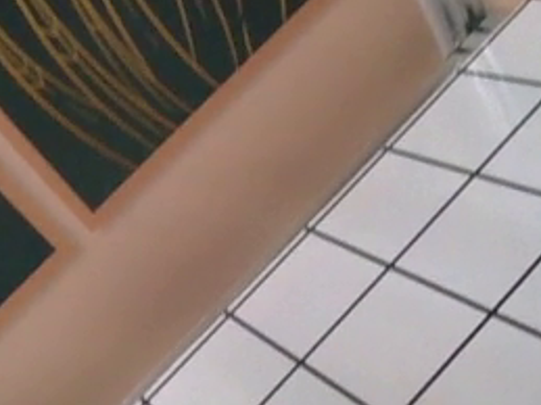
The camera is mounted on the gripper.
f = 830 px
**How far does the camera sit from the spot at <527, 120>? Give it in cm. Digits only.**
67.3

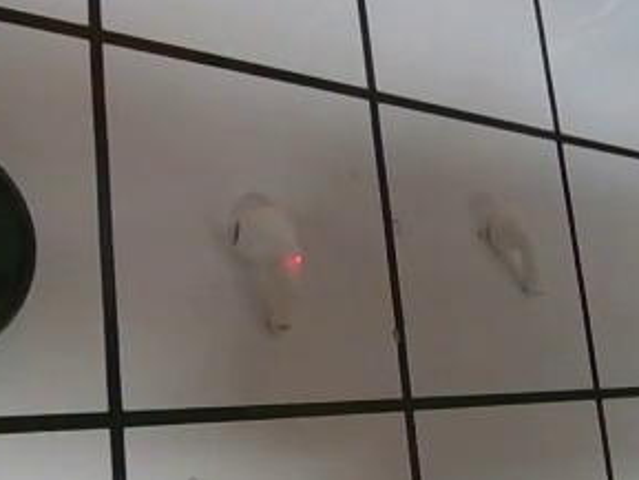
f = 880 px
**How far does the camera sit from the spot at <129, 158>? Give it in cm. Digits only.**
22.5

